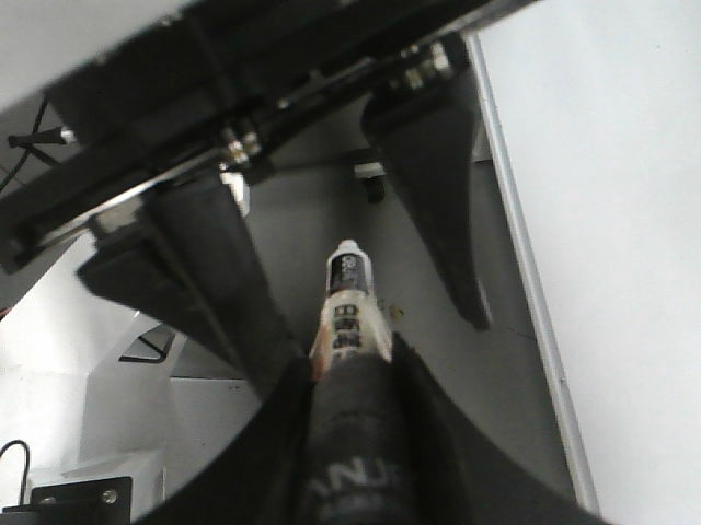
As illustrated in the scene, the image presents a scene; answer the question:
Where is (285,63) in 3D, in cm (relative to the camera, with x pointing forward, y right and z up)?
(10.8, -1.2, 3.7)

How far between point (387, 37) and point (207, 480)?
9.4 cm

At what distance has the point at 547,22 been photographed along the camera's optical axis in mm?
477

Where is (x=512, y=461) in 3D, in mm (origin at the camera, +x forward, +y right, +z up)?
(73, 22, -28)

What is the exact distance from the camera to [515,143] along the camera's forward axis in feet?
1.647

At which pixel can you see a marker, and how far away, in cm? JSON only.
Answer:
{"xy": [349, 301], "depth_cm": 13.9}

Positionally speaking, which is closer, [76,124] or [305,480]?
[305,480]

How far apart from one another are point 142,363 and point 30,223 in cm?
43.3

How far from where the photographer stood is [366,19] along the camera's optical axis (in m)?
0.109

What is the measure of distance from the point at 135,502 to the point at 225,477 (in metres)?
0.332

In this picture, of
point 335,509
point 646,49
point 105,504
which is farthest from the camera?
point 646,49

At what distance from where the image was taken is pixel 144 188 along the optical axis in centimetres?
13.1

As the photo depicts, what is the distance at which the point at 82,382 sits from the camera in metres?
0.476

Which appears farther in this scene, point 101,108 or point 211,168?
point 211,168

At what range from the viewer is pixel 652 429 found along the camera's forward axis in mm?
360

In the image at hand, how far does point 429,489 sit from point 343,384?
0.105 feet

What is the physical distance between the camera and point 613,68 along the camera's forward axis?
16.19 inches

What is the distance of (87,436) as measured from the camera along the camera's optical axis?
46.5 cm
